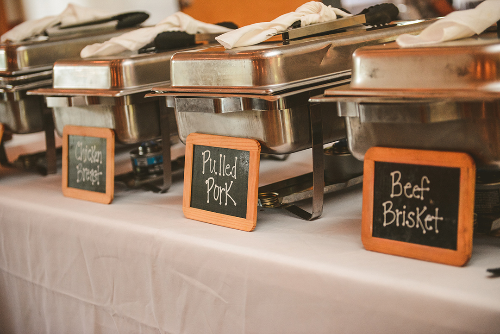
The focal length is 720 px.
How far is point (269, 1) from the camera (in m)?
2.519
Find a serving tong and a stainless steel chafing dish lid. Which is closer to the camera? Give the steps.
Serving tong: at (344, 22), depth ≈ 147.5 cm
Stainless steel chafing dish lid: at (276, 61), depth ≈ 125.8 cm
Depths: 125.8 < 147.5
Closer: stainless steel chafing dish lid
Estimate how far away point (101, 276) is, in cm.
147.2
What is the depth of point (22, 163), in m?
1.962
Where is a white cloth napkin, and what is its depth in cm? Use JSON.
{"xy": [150, 34], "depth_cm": 171.1}
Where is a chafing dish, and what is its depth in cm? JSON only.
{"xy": [270, 91], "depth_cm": 122.8}
